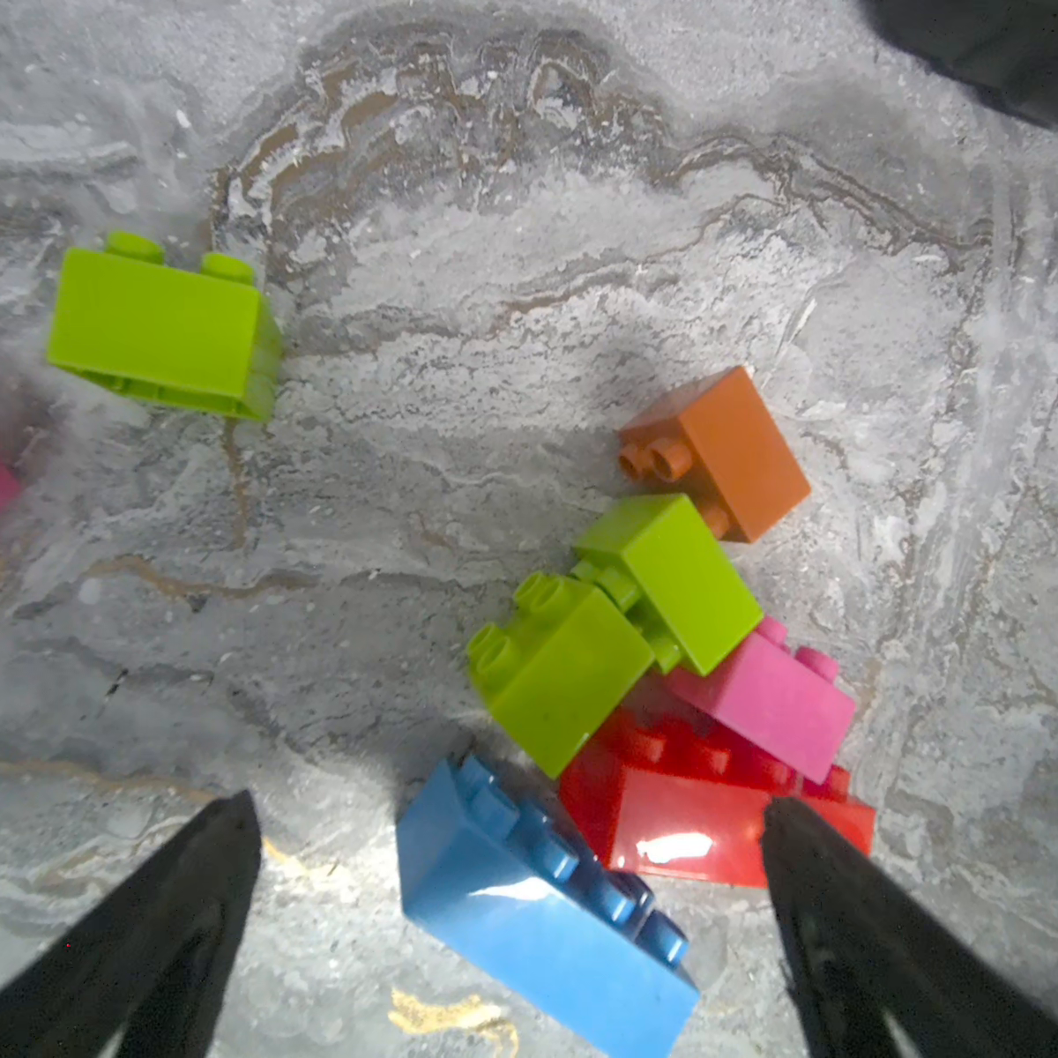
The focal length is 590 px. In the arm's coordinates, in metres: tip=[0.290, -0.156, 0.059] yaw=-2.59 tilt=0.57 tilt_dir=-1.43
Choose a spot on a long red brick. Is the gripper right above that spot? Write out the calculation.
Long red brick: at (675, 828)
Spot straight below the gripper: (458, 732)
Offset right in the picture ≈ 0.040 m
Offset up in the picture ≈ -0.013 m
Picture right, in the arm's axes = (cos(yaw), sin(yaw)) = (cos(-2.59), sin(-2.59)) = (-0.852, -0.524)
Picture up, in the arm's axes = (-sin(yaw), cos(yaw)) = (0.524, -0.852)
Move = offset right × picture right + offset up × picture up = 0.040 × (-0.852, -0.524) + (-0.013) × (0.524, -0.852) = (-0.041, -0.010) m
Goal = tip + move = (0.290, -0.156) + (-0.041, -0.010) = (0.249, -0.166) m
Distance to move = √((-0.041)² + (-0.010)²) = 0.042 m
Lined up (within 0.02 m)? 0.042 ≥ 0.02, so no
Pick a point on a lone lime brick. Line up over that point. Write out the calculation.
Lone lime brick: at (161, 331)
Spot straight below the gripper: (458, 732)
Offset right in the picture ≈ -0.057 m
Offset up in the picture ≈ 0.079 m
Picture right, in the arm's axes = (cos(yaw), sin(yaw)) = (cos(-2.59), sin(-2.59)) = (-0.852, -0.524)
Picture up, in the arm's axes = (-sin(yaw), cos(yaw)) = (0.524, -0.852)
Move = offset right × picture right + offset up × picture up = -0.057 × (-0.852, -0.524) + 0.079 × (0.524, -0.852) = (0.090, -0.037) m
Goal = tip + move = (0.290, -0.156) + (0.090, -0.037) = (0.380, -0.193) m
Distance to move = √(0.090² + (-0.037)²) = 0.097 m
Lined up before the move (within 0.02 m)? 0.097 ≥ 0.02, so no
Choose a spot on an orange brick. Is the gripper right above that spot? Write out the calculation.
Orange brick: at (730, 449)
Spot straight below the gripper: (458, 732)
Offset right in the picture ≈ 0.054 m
Offset up in the picture ≈ 0.062 m
Picture right, in the arm's axes = (cos(yaw), sin(yaw)) = (cos(-2.59), sin(-2.59)) = (-0.852, -0.524)
Picture up, in the arm's axes = (-sin(yaw), cos(yaw)) = (0.524, -0.852)
Move = offset right × picture right + offset up × picture up = 0.054 × (-0.852, -0.524) + 0.062 × (0.524, -0.852) = (-0.014, -0.081) m
Goal = tip + move = (0.290, -0.156) + (-0.014, -0.081) = (0.276, -0.237) m
Distance to move = √((-0.014)² + (-0.081)²) = 0.082 m
Lined up (within 0.02 m)? 0.082 ≥ 0.02, so no
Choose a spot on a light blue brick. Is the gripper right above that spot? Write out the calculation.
Light blue brick: at (536, 908)
Spot straight below the gripper: (458, 732)
Offset right in the picture ≈ 0.010 m
Offset up in the picture ≈ -0.024 m
Picture right, in the arm's axes = (cos(yaw), sin(yaw)) = (cos(-2.59), sin(-2.59)) = (-0.852, -0.524)
Picture up, in the arm's axes = (-sin(yaw), cos(yaw)) = (0.524, -0.852)
Move = offset right × picture right + offset up × picture up = 0.010 × (-0.852, -0.524) + (-0.024) × (0.524, -0.852) = (-0.021, 0.015) m
Goal = tip + move = (0.290, -0.156) + (-0.021, 0.015) = (0.269, -0.141) m
Distance to move = √((-0.021)² + 0.015²) = 0.026 m
Lined up (within 0.02 m)? 0.026 ≥ 0.02, so no
